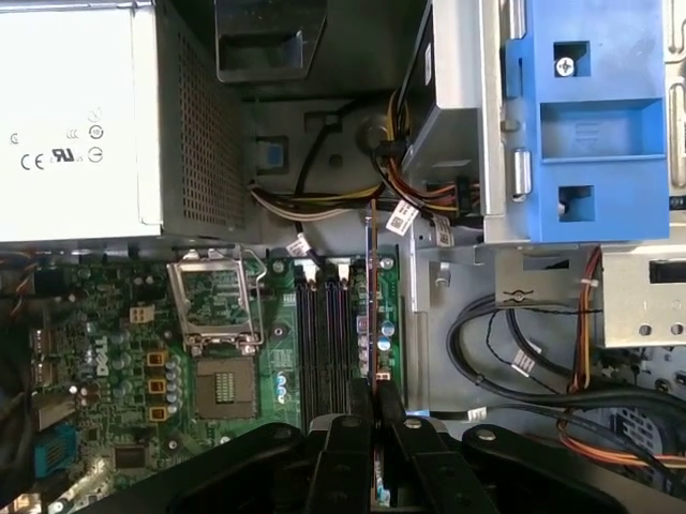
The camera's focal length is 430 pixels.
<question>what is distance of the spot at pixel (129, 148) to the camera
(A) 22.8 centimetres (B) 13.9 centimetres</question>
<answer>(B) 13.9 centimetres</answer>
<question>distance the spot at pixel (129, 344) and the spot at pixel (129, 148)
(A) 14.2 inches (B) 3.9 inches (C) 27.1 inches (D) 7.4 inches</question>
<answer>(D) 7.4 inches</answer>
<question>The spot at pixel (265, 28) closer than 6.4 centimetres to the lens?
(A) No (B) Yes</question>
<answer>(A) No</answer>
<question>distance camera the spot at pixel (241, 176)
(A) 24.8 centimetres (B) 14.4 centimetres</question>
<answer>(A) 24.8 centimetres</answer>
